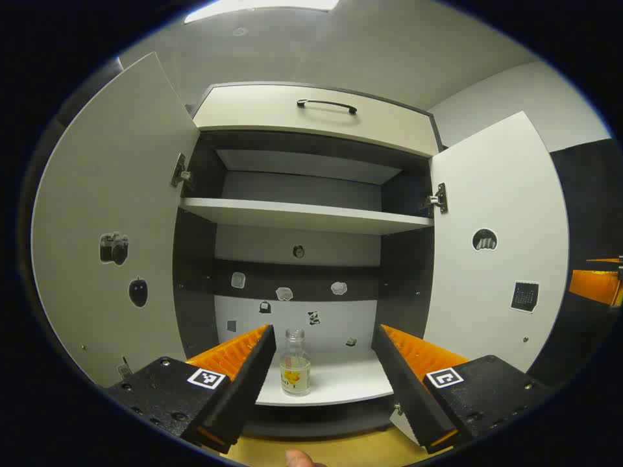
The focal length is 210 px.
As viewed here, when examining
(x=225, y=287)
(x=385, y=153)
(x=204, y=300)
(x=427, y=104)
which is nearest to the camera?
(x=385, y=153)

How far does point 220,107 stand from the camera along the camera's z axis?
30.0 centimetres

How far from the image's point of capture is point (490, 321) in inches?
6.80

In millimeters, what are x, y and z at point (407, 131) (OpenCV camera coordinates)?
(193, -241, 346)

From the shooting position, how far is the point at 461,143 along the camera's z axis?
0.259m

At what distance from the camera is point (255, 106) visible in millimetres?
309

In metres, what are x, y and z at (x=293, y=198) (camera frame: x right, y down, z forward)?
(-0.051, -0.111, 0.577)

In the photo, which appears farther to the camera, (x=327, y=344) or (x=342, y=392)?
(x=327, y=344)

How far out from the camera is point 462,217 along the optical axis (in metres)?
0.266

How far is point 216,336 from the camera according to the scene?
483mm

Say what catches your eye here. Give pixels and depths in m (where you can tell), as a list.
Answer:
- dark handle (326, 105): 0.327 m
- small clear glass bottle (295, 363)

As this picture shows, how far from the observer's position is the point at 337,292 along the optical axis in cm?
55.7

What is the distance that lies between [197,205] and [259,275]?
0.297 meters

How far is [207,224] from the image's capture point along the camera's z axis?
0.466 meters

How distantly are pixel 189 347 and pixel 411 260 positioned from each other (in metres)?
0.517

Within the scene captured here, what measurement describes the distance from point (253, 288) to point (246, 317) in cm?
10.2

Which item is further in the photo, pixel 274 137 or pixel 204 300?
pixel 204 300

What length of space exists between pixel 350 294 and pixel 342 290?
0.027 metres
